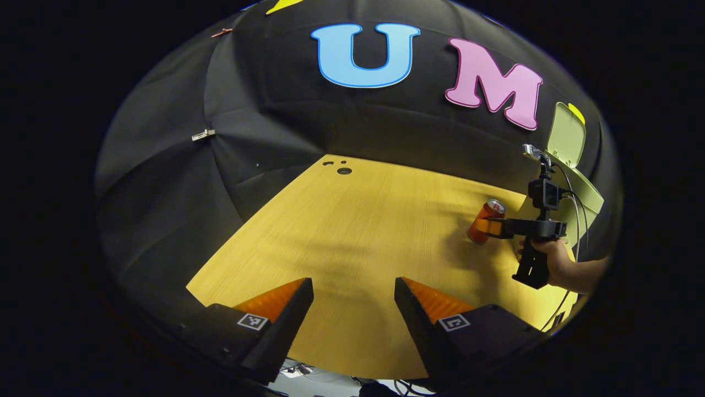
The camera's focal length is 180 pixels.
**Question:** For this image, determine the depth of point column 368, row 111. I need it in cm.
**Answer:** Approx. 50.0 cm.

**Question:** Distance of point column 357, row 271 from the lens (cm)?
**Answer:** Approx. 31.6 cm.

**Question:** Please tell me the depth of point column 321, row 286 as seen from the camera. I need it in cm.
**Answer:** Approx. 28.3 cm.

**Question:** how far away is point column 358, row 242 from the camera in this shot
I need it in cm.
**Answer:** Approx. 37.6 cm.

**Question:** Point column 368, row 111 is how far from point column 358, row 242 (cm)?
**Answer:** Approx. 45.5 cm.

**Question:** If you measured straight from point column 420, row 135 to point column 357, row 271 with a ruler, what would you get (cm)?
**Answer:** Approx. 49.9 cm.

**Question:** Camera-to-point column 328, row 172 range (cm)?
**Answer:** Approx. 62.9 cm.

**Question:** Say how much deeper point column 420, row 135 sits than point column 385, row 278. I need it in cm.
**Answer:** Approx. 21.2 cm.

